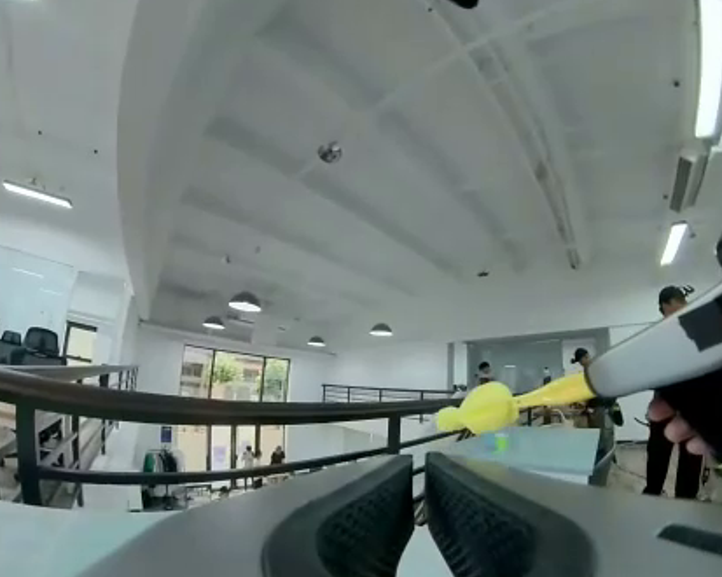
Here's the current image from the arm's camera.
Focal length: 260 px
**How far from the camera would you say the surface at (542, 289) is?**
Approx. 14.8 feet.

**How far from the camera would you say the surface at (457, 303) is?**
Approx. 18.6 feet.

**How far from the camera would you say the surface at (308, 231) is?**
Approx. 15.1 feet.

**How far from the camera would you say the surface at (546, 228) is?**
Approx. 11.6 feet.

